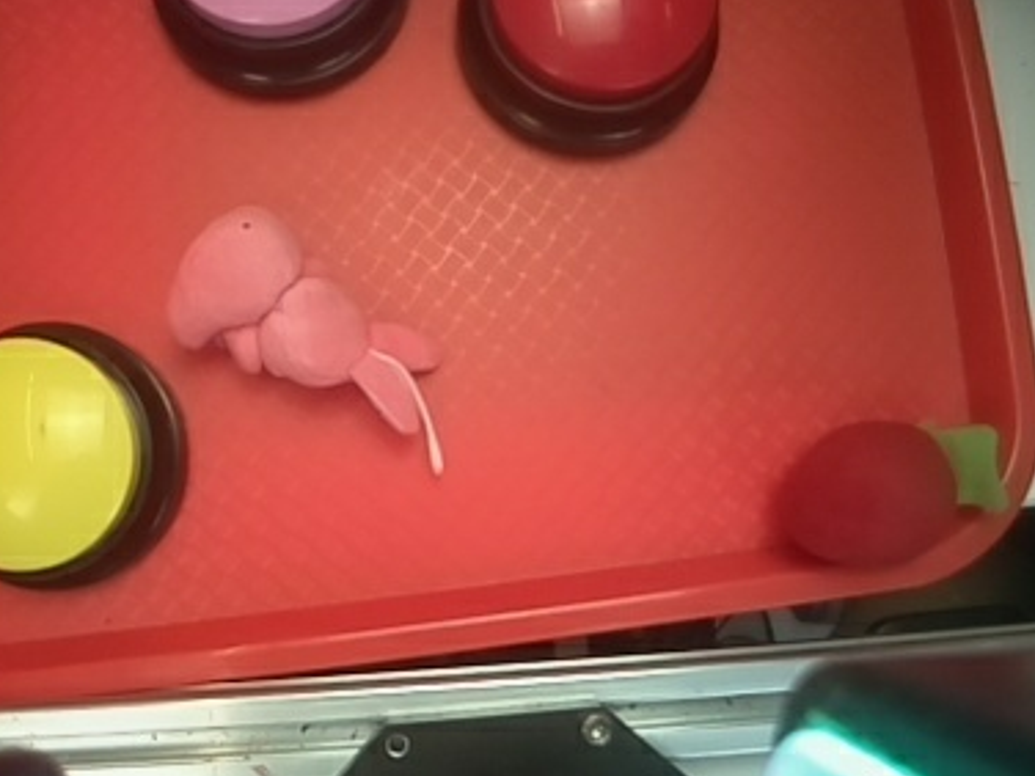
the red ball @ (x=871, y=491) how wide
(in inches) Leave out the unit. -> 2.1
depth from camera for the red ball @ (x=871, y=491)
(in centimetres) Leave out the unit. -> 27.4
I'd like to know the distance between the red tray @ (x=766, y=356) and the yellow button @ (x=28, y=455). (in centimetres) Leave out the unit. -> 23.5
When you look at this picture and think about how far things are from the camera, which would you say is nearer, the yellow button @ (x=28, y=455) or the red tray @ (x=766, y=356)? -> yellow button
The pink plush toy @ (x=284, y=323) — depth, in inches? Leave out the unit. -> 10.7
